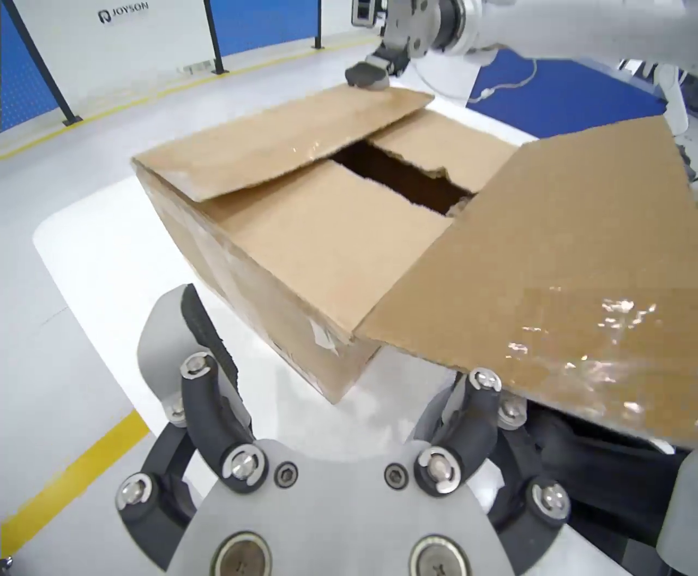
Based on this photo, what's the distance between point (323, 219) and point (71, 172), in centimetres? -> 225.1 centimetres
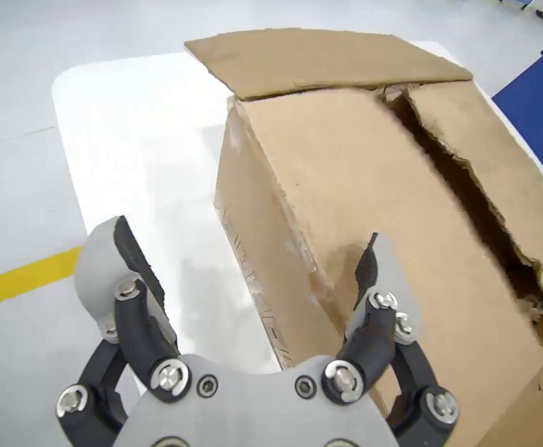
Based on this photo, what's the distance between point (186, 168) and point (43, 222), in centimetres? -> 91.6 centimetres
